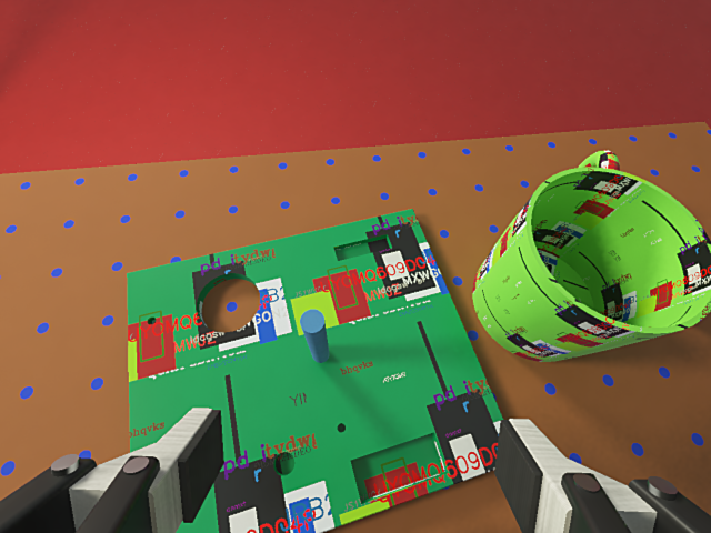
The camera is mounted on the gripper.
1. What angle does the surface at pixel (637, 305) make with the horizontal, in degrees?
88 deg.
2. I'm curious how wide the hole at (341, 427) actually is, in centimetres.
0.4 centimeters.
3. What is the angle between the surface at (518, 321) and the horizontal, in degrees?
87 deg.
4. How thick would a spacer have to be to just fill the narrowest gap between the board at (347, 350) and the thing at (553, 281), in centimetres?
1.4 centimeters.
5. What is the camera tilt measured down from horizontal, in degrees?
64 deg.
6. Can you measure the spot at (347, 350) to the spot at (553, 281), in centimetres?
11.1 centimeters.
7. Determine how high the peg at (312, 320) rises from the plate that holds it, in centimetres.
6.5 centimeters.
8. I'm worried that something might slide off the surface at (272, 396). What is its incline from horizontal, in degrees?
0 deg.
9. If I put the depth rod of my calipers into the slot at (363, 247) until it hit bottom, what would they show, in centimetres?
0.5 centimeters.
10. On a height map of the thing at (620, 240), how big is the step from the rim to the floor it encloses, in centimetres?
7.4 centimeters.
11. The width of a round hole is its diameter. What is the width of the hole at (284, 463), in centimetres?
1.0 centimeters.
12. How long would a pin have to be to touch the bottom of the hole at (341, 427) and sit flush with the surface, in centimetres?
0.5 centimeters.
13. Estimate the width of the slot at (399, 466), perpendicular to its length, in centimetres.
1.9 centimeters.
